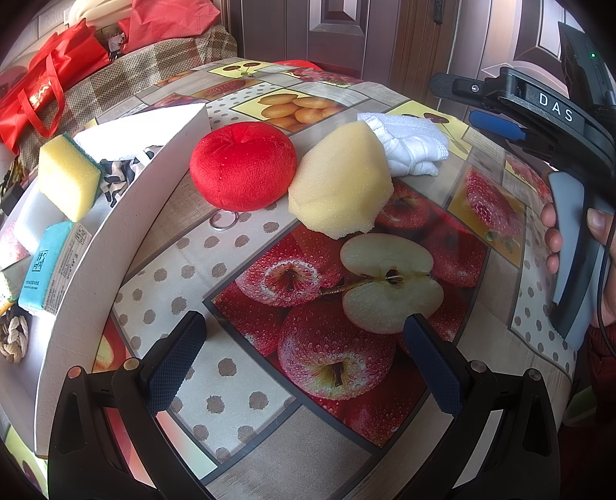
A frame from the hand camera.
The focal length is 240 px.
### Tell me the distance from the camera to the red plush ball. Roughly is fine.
12 cm

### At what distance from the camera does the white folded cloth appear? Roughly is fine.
15 cm

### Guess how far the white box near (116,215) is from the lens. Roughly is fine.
10 cm

